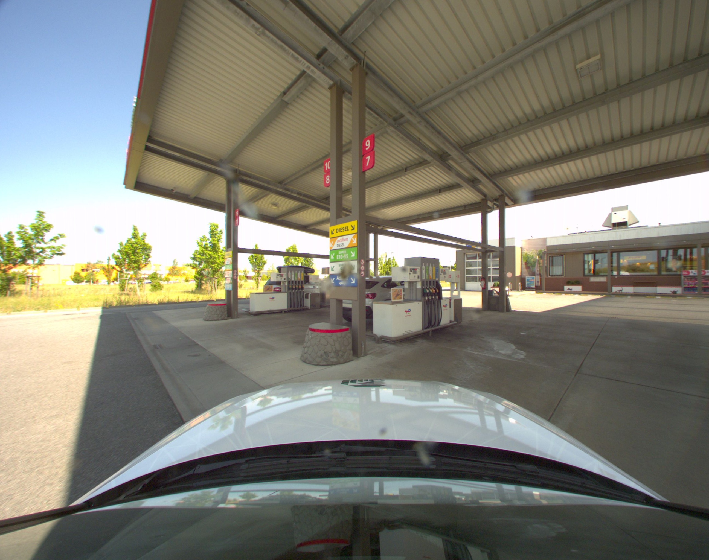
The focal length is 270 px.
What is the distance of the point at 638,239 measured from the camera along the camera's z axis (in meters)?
17.9

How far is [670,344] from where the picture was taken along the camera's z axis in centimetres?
547

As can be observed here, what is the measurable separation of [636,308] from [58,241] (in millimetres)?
34640

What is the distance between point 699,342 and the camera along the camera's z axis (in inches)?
219

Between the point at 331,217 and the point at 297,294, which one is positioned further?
the point at 297,294

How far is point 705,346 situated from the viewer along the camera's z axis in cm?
537

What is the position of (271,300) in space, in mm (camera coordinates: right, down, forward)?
(-3777, 934, 11361)

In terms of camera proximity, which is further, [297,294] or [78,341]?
[297,294]

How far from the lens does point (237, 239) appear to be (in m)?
10.2

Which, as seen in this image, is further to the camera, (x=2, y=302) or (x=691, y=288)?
(x=2, y=302)

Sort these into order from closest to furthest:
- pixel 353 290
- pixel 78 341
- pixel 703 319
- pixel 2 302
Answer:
pixel 353 290
pixel 78 341
pixel 703 319
pixel 2 302

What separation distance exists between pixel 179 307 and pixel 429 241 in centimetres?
1429

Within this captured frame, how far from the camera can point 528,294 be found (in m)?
18.8

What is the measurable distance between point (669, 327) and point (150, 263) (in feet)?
94.8

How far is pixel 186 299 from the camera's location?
20371 mm

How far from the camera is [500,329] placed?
720 centimetres

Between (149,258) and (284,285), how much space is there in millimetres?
16466

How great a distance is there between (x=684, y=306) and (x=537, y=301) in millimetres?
5357

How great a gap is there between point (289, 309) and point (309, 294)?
142cm

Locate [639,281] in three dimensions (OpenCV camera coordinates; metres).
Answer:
(18.84, 0.18, 17.83)

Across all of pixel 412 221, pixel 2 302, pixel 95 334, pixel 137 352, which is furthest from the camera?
pixel 2 302

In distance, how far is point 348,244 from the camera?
5.27 metres

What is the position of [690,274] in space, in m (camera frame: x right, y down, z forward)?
(20.02, -0.25, 16.05)
